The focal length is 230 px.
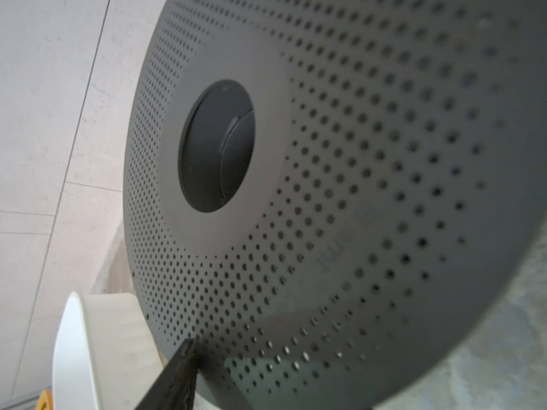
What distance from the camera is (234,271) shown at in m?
0.085

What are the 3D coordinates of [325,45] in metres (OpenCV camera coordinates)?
(0.015, -0.043, 0.072)

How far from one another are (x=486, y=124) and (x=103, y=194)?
1.323ft

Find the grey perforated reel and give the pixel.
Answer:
[363, 159]

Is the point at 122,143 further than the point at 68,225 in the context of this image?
No

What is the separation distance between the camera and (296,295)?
0.227 ft

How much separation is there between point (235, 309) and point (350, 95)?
7.4 centimetres

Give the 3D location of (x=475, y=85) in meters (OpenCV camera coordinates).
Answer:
(0.040, -0.022, 0.052)

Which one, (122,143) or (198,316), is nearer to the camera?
(198,316)

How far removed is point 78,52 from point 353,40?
0.280m

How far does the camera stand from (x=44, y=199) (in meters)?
0.282

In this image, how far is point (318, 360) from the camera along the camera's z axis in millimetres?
63

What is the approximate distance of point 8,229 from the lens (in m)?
0.278

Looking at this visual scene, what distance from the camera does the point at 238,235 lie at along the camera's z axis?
0.085 meters

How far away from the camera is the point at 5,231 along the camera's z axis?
0.278 meters

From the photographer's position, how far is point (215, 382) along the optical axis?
0.269 ft

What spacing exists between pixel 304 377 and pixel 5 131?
34.9 cm

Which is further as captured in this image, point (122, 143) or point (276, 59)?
point (122, 143)
